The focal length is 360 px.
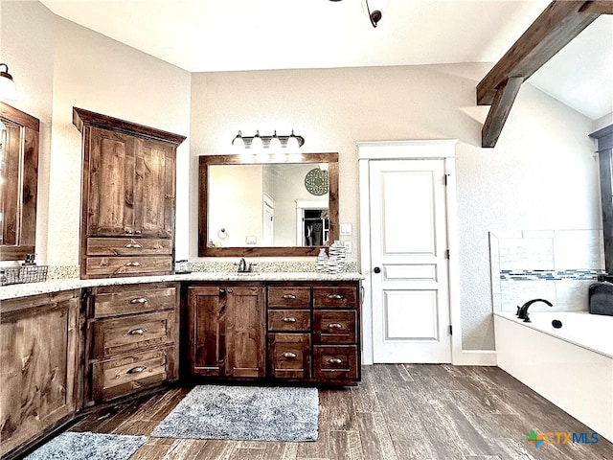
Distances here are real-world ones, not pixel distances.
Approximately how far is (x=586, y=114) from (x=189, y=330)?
4.16 m

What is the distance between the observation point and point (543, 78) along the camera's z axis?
332 centimetres

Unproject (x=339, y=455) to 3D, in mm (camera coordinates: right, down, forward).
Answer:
(177, 1206, 1901)

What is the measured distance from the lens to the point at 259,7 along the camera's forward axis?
106 inches

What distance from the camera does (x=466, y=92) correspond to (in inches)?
139

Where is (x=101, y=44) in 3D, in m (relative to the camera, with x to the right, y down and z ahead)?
(-1.77, -1.59, 3.06)

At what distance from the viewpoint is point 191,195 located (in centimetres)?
360

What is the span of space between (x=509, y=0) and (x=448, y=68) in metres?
0.93

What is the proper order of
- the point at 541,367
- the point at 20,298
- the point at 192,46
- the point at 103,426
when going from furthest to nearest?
1. the point at 192,46
2. the point at 541,367
3. the point at 103,426
4. the point at 20,298

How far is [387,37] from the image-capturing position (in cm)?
310

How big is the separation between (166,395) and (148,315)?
0.62 m

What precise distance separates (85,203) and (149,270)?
27.4 inches

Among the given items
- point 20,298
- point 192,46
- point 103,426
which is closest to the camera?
point 20,298

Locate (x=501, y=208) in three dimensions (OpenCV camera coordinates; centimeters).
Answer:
(190, -21, 346)

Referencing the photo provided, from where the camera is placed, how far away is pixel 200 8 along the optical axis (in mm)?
2717

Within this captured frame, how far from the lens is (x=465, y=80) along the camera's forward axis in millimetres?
3537

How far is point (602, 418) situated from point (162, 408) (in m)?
2.77

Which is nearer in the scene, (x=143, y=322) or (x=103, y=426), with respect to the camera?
(x=103, y=426)

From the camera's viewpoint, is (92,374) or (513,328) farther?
(513,328)

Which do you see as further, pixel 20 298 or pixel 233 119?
pixel 233 119

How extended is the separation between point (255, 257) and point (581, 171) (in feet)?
10.7

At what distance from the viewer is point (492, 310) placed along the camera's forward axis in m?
3.40

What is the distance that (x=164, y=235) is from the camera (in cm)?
302
